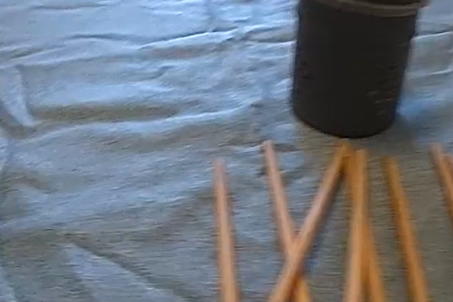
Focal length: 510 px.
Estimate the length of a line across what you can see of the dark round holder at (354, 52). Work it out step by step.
Real span ≈ 6.9 cm
Edge pixels: (295, 40), (410, 49)
Apparent span = √((410 − 295)² + (49 − 40)²) = 115 px
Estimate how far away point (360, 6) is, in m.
0.254
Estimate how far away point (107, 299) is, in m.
0.225
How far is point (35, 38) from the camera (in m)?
0.436
